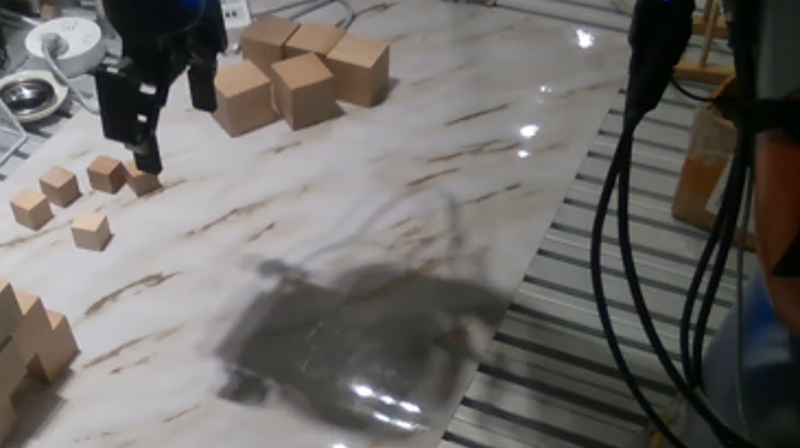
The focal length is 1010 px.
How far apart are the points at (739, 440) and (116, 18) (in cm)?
52.6
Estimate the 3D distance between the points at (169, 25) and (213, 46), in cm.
11.2
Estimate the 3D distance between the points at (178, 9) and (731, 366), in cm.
46.0
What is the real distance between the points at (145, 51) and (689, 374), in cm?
45.8
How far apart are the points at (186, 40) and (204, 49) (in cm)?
3.2
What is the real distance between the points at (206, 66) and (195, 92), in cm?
3.7
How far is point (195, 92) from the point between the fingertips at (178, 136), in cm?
4.5
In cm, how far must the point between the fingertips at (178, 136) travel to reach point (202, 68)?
5.9
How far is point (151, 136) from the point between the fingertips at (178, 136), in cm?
6.0
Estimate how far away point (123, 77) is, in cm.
72.3
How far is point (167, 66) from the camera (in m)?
0.757
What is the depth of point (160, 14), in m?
0.718
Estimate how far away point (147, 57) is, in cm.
74.4
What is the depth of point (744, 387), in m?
0.674
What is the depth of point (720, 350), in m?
0.694
